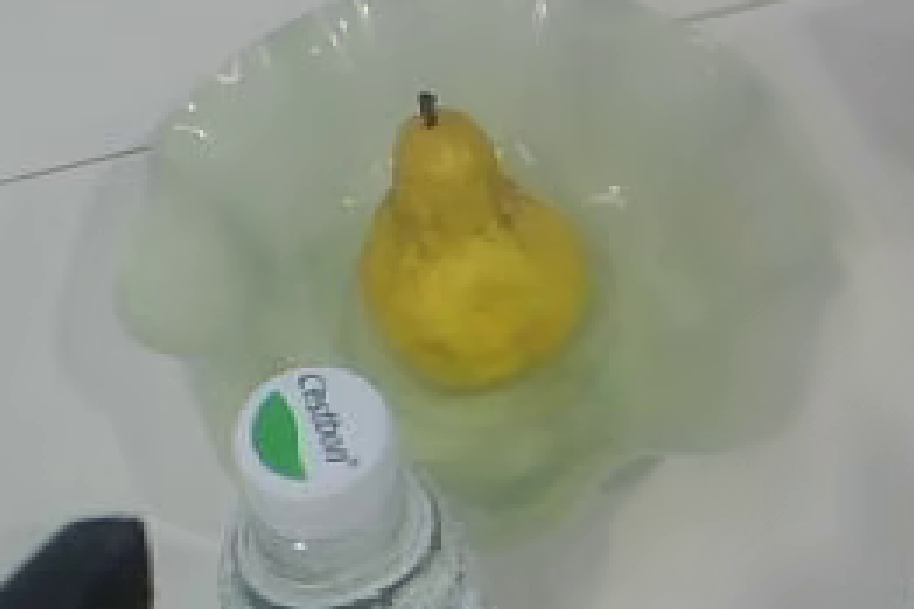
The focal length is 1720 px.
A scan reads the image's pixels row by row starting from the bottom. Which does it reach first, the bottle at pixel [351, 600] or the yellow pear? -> The bottle
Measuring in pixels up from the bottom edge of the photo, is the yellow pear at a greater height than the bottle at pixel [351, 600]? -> Yes
